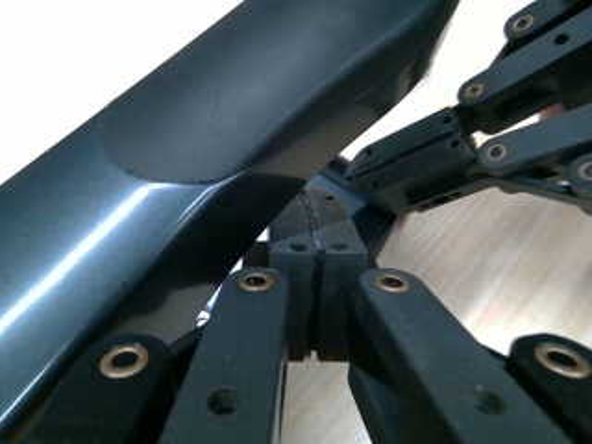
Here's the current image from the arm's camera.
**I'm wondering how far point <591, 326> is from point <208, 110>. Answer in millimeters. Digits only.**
158

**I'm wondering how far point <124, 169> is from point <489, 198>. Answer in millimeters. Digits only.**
165

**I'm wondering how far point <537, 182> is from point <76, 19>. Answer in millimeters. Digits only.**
274

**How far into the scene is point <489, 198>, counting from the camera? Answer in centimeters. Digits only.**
18.2

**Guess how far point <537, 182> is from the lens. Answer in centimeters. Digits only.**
11.1

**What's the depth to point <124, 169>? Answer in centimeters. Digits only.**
5.9

